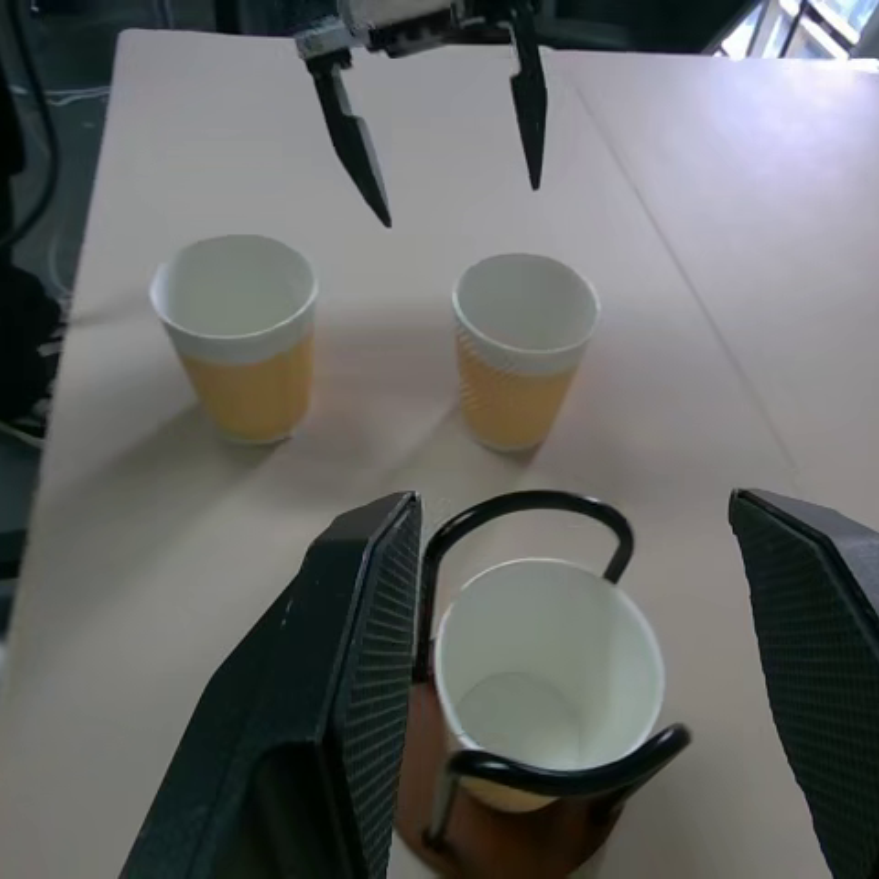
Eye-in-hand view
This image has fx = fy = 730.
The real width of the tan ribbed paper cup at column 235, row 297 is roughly 6.6 cm.
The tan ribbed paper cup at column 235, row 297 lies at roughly 35.4 cm from the camera.
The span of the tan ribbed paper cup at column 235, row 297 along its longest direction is 10.0 cm.
